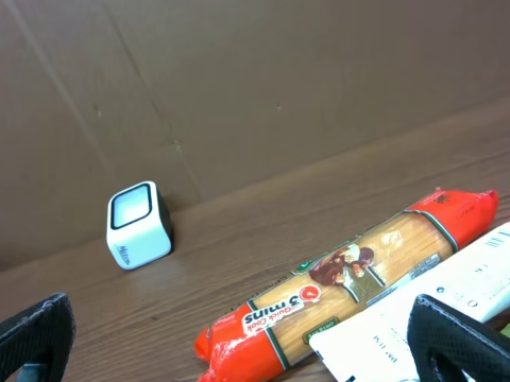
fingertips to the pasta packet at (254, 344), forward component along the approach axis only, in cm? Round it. 13 cm
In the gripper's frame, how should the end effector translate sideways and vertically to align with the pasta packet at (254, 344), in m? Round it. right: 0.01 m / down: 0.16 m
